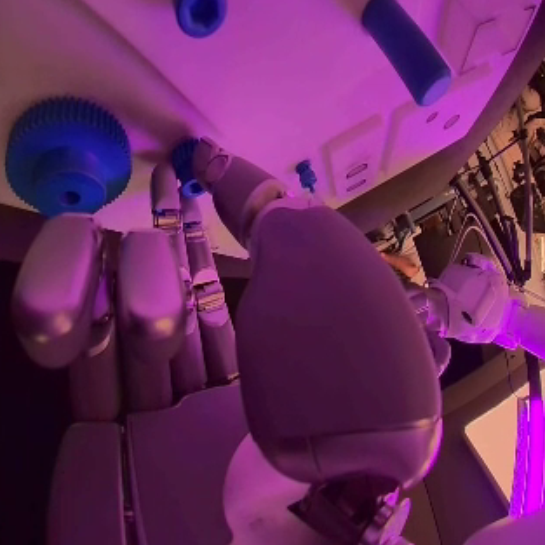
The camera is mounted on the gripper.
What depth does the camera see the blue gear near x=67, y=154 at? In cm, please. 6.5 centimetres
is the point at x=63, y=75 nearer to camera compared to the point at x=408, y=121 Yep
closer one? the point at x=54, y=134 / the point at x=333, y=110 The point at x=54, y=134
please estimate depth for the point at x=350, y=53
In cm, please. 8.6 centimetres
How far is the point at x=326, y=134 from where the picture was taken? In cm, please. 15.7 centimetres
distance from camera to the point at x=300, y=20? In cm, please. 6.4 centimetres
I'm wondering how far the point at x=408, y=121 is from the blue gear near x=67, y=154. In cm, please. 23.0 centimetres
